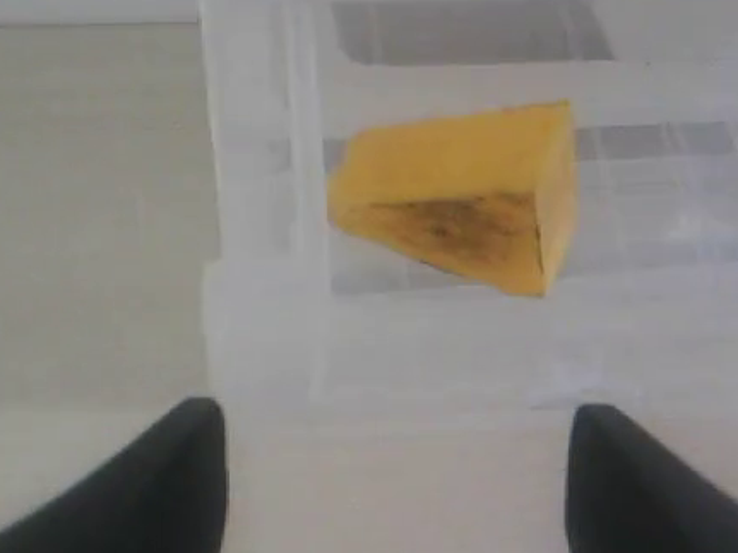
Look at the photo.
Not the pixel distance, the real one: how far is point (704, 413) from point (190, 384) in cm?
about 23.8cm
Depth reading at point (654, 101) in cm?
about 28.3cm
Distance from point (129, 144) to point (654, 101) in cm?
about 28.6cm
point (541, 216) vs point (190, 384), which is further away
point (190, 384)
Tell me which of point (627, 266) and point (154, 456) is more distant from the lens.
point (627, 266)
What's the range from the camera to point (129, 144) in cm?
about 45.9cm
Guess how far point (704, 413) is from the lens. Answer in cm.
about 39.1cm
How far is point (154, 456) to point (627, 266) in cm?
about 30.3cm
